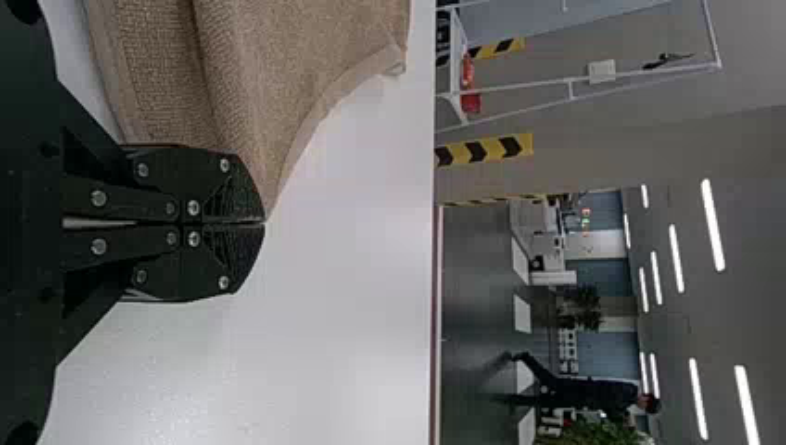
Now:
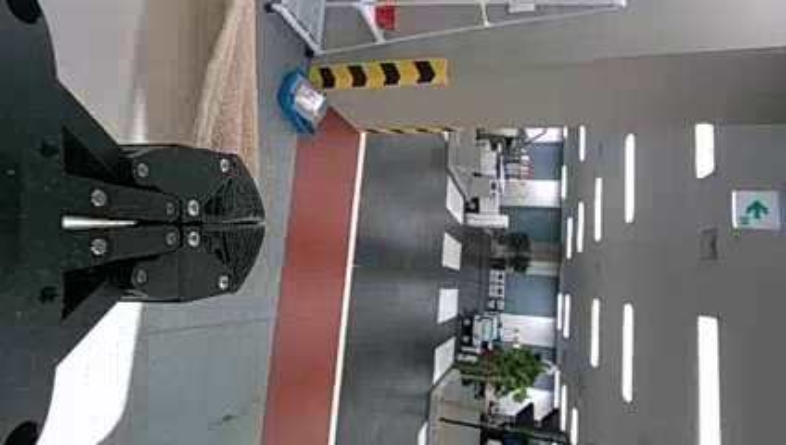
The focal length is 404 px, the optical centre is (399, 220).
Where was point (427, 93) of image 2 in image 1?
[511, 165]
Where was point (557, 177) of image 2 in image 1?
[618, 225]
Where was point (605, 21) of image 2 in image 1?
[694, 82]
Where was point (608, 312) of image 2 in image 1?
[711, 374]
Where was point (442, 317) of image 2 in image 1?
[521, 387]
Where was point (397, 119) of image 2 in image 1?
[479, 192]
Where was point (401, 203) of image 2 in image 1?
[474, 269]
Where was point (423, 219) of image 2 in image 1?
[494, 284]
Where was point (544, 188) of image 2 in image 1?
[605, 238]
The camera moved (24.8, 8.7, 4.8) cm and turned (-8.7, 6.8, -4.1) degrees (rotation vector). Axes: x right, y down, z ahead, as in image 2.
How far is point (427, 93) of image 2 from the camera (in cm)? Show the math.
In image 1: (511, 165)
Lens distortion: small
Corrected for the turn = (511, 165) rotated by (8.7, -6.8, 4.1) degrees = (469, 110)
Shift in x = 469 - 427 = 42 px
Pixels from centre = 469 - 399 = 70 px
Depth = (focal length · move right - pixels from centre · move ahead) / shift = (404 · 24.8 - 70 · 4.8) / 42 = (10019.2 - 336) / 42 = 9683.2 / 42 = 230.6 cm
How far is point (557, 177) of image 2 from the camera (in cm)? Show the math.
In image 1: (618, 225)
Lens distortion: small
Corrected for the turn = (618, 225) rotated by (8.7, -6.8, 4.1) degrees = (562, 178)
Shift in x = 562 - 557 = 5 px, too small to triangulate
Estimated depth ≈ 1270.2 cm
